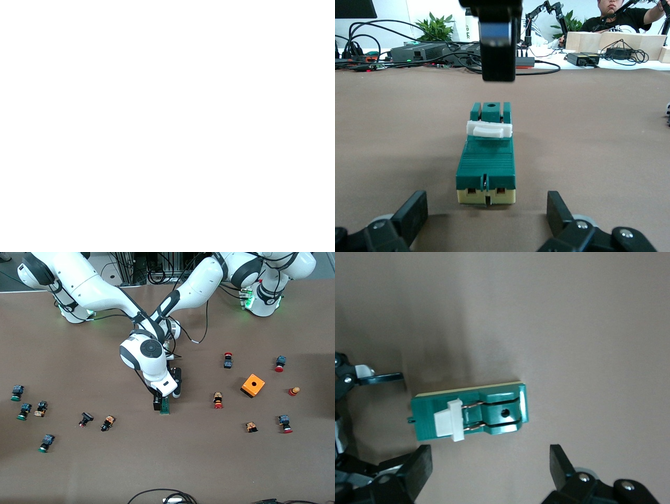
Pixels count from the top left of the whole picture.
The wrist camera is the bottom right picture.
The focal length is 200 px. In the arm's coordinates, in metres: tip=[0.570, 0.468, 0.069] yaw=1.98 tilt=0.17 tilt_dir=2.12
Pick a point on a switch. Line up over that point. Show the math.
Switch: pixel (470, 412)
Spot straight below the gripper: (486, 435)
Gap right in the picture: about -0.014 m
Gap up in the picture: about 0.023 m
Picture right, in the arm's axes = (cos(yaw), sin(yaw)) = (cos(1.98), sin(1.98)) = (-0.398, 0.917)
Picture up, in the arm's axes = (-sin(yaw), cos(yaw)) = (-0.917, -0.398)
Move = gap right * picture right + gap up * picture up = -0.014 * (-0.398, 0.917) + 0.023 * (-0.917, -0.398) = (-0.016, -0.022) m
Goal = tip + move = (0.570, 0.468) + (-0.016, -0.022) = (0.554, 0.446) m
Distance to move = sqrt((-0.016)^2 + (-0.022)^2) = 0.027 m
Lined up already (within 0.02 m)? 0.027 >= 0.02, so no
